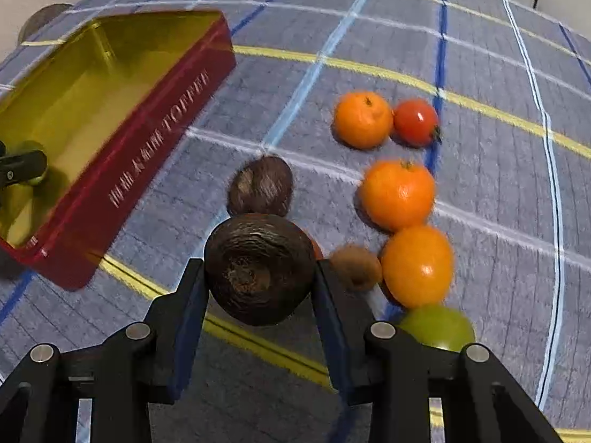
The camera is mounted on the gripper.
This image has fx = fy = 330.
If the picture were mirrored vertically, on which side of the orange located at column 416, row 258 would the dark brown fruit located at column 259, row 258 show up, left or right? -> left
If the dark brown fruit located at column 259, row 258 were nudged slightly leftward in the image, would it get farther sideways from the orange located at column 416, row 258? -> yes
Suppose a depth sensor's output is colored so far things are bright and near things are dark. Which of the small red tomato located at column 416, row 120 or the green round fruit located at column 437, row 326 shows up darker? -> the green round fruit
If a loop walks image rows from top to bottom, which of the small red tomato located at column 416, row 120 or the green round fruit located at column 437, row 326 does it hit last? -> the green round fruit
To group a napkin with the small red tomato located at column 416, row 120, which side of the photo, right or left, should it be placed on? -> right
